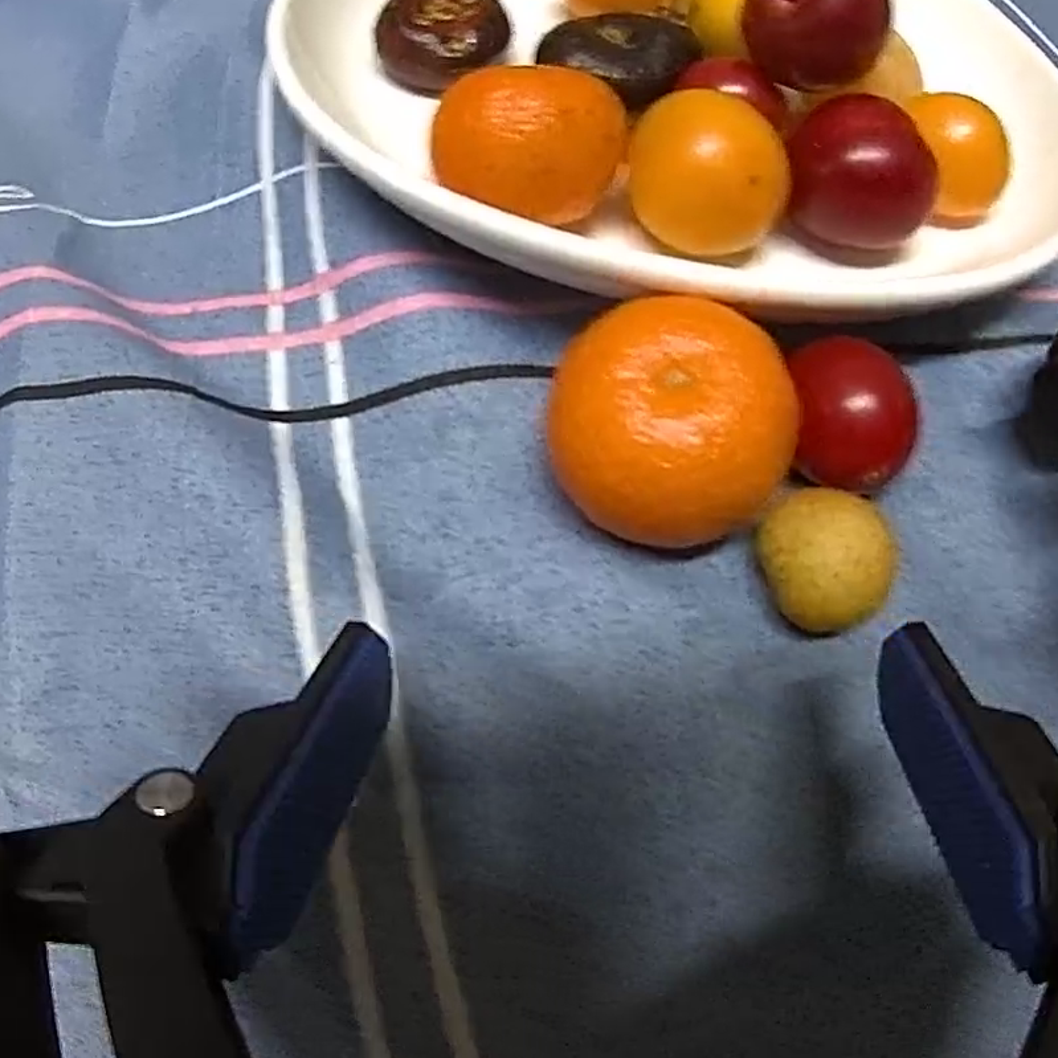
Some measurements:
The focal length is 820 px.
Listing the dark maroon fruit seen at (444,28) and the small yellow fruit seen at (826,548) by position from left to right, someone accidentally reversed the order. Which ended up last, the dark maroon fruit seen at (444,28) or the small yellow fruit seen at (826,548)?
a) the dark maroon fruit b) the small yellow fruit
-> a
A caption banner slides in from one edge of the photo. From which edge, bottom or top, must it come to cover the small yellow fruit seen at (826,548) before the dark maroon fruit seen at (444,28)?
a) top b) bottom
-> b
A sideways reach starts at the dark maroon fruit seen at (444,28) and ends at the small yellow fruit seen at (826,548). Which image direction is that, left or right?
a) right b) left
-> a
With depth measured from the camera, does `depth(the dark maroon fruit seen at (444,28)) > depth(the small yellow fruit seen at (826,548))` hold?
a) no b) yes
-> b
